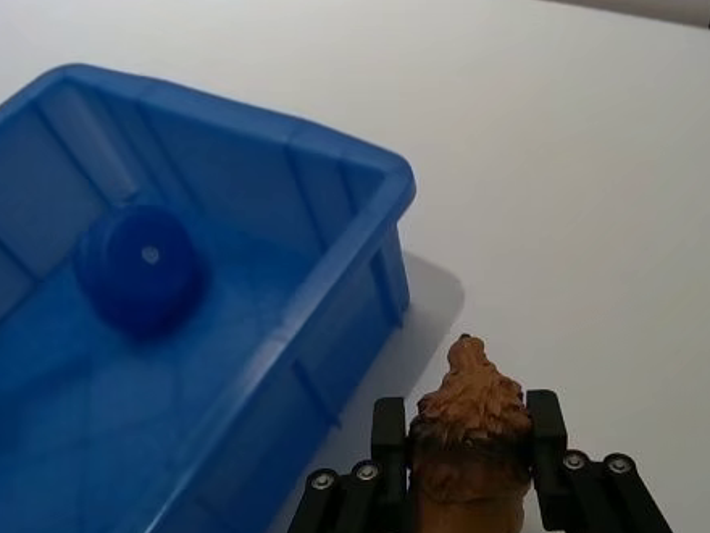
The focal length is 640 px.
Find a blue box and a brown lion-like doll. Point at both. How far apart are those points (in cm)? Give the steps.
Blue box: pixel (115, 465), depth: about 23.0 cm
Brown lion-like doll: pixel (470, 430), depth: about 15.7 cm
Difference in the image plane: about 13.1 cm
Depth difference = 23.0 - 15.7 = 7.3 cm
Total distance = sqrt(difference in the image plane^2 + depth difference^2) = sqrt(13.1^2 + 7.3^2) = 15.0 cm
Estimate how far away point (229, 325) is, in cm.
26.3
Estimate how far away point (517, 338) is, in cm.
25.3
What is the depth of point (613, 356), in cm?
24.4
